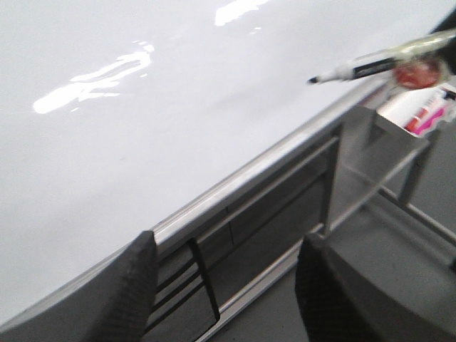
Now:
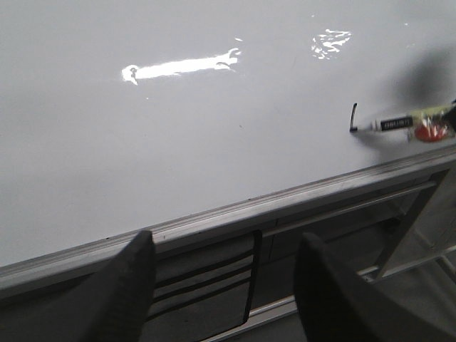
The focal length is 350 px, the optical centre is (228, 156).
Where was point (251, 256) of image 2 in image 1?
[195, 263]
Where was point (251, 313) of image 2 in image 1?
[222, 309]
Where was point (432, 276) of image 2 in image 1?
[380, 208]
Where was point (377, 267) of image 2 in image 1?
[322, 224]
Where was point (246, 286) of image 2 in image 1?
[202, 290]
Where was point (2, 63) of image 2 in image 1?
out of view
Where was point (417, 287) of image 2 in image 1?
[371, 222]
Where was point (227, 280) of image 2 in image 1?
[181, 292]
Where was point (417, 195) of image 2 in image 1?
[329, 152]
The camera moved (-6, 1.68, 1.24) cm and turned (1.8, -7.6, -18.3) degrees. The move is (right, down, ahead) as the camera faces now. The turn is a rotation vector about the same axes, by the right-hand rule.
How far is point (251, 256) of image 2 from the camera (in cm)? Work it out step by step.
In image 1: (195, 263)
Lens distortion: small
Without the rotation = (195, 263) rotated by (-1.8, 7.6, 18.3) degrees = (207, 265)
Parallax in x = 207 − 251 = -44 px
Pixels from centre = 207 − 228 = -21 px
Depth = (focal length × move right − pixels from centre × move ahead) / parallax = (350 × (-6) − (-21) × 1.24) / (-44) = (-2100 − (-26.04)) / (-44) = -2073.96 / (-44) = 47.1 cm
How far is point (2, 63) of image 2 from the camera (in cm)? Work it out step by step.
In image 1: out of view, so can't triangulate
Depth by eye ≈ 26.2 cm
